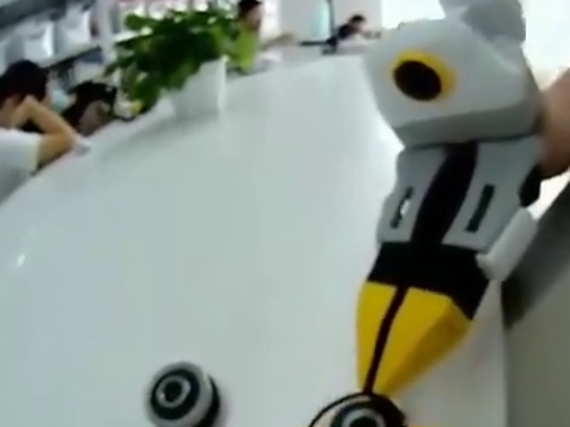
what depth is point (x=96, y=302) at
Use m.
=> Around 0.260 meters
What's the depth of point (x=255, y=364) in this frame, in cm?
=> Around 18.0 centimeters
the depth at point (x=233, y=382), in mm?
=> Around 172 millimeters
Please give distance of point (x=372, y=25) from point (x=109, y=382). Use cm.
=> Around 524.1 centimeters
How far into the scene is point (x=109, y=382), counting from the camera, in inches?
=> Around 7.3 inches
